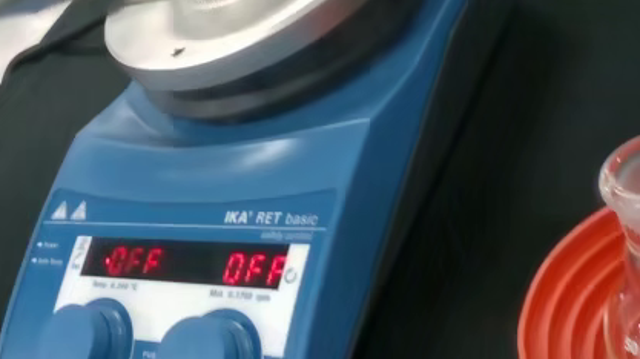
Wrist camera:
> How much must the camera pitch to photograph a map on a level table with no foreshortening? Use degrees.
54
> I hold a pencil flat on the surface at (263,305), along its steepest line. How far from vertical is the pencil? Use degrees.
71
